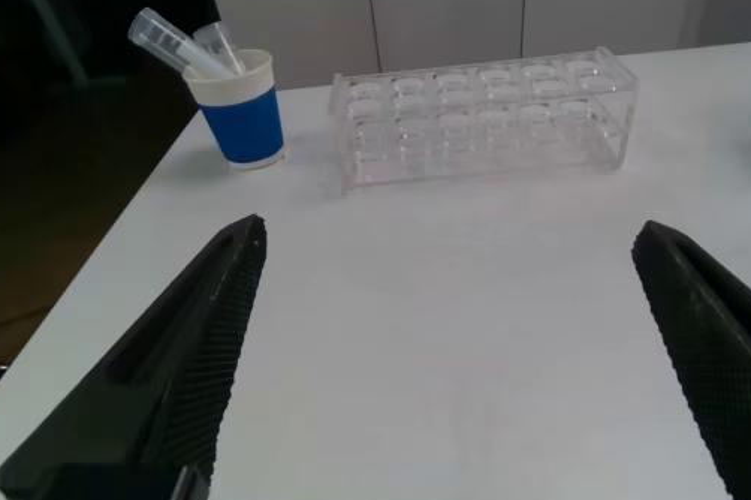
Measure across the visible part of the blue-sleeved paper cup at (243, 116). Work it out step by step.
True size ~ 8.6 cm
Edges: (231, 78), (261, 166)
Size in pixels = sqrt((261 - 231)**2 + (166 - 78)**2) = 93 px
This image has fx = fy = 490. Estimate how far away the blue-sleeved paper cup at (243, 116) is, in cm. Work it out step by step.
Distance from the camera = focal length * true size / size in pixels = 490 * 8.6 / 93 = 45.3 cm
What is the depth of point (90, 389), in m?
0.07
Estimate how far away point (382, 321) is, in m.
0.30
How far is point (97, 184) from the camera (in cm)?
209.4
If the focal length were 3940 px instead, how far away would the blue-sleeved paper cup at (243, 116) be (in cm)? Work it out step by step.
Distance from the camera = focal length * true size / size in pixels = 3940 * 8.6 / 93 = 364.3 cm
